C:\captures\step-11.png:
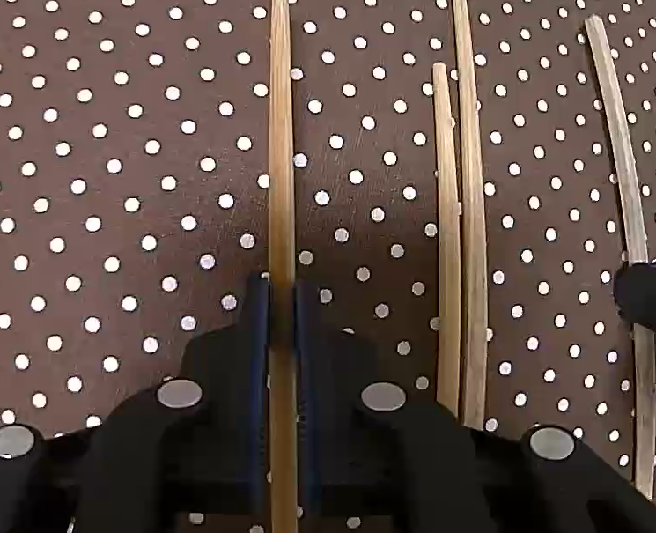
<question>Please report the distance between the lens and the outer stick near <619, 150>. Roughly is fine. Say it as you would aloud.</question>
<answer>seventeen centimetres</answer>
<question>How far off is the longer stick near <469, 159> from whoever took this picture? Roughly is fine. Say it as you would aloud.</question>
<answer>sixteen centimetres</answer>
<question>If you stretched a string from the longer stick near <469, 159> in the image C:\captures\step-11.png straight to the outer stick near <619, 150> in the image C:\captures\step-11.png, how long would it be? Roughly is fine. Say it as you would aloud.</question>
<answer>six centimetres</answer>
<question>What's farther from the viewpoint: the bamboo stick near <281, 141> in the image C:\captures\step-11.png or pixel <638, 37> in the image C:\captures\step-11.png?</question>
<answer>pixel <638, 37> in the image C:\captures\step-11.png</answer>
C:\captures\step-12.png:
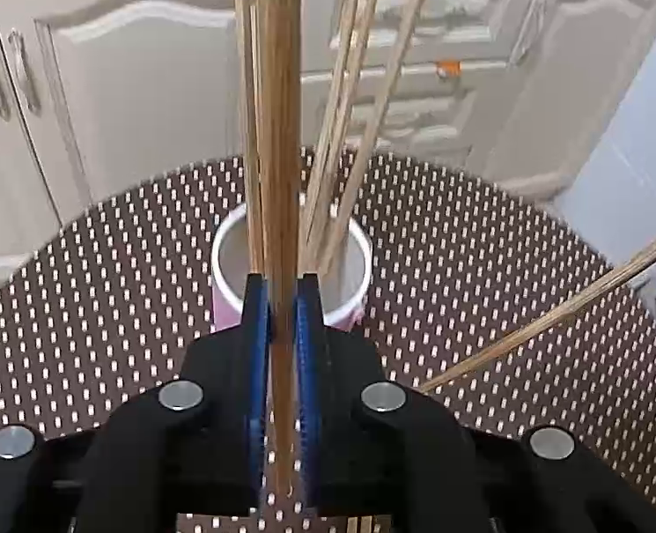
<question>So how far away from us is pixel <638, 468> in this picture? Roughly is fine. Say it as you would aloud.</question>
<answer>thirty-three centimetres</answer>
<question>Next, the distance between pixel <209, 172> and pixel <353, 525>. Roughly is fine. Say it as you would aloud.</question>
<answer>twenty-nine centimetres</answer>
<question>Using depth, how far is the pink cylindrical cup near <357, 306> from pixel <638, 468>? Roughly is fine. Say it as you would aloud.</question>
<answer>twenty-six centimetres</answer>
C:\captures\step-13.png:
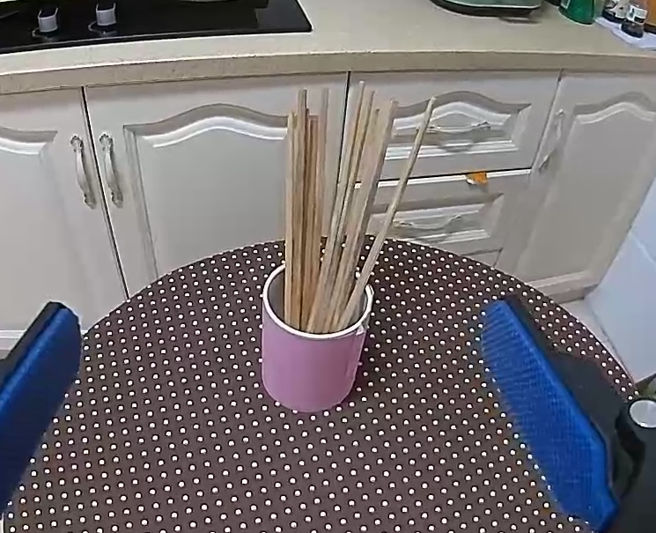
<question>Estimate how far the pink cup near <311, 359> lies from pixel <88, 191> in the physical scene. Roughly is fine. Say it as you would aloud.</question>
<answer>sixty centimetres</answer>
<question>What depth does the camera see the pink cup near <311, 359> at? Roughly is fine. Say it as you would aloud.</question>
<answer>thirty-nine centimetres</answer>
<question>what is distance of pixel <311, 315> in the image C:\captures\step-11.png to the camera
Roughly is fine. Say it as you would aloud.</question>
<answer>eleven centimetres</answer>
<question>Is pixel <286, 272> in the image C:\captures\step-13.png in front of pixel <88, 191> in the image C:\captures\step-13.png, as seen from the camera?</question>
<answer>yes</answer>
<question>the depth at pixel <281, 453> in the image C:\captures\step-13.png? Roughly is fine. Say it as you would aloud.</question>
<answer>forty-two centimetres</answer>
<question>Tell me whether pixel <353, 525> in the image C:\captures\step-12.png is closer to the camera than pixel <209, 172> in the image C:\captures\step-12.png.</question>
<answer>yes</answer>
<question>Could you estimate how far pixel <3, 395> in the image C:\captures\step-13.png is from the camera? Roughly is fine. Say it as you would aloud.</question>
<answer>eight centimetres</answer>
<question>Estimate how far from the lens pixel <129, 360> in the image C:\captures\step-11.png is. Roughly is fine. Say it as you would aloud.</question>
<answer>thirteen centimetres</answer>
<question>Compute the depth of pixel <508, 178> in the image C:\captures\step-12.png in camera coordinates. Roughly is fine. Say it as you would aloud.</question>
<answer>one hundred twenty-one centimetres</answer>
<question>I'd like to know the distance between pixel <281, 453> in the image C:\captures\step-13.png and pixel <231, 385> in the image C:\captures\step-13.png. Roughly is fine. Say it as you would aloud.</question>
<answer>eight centimetres</answer>
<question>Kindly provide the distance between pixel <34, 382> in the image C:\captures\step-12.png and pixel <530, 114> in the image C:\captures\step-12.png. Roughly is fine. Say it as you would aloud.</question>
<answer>one hundred centimetres</answer>
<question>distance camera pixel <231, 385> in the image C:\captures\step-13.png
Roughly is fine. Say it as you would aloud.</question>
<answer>forty-six centimetres</answer>
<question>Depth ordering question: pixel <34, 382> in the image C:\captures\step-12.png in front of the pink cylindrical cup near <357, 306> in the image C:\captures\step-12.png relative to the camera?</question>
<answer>no</answer>
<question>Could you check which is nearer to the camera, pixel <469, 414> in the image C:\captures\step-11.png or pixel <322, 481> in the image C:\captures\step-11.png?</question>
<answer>pixel <322, 481> in the image C:\captures\step-11.png</answer>
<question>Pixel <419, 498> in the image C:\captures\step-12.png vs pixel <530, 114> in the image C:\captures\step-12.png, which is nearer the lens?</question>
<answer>pixel <419, 498> in the image C:\captures\step-12.png</answer>
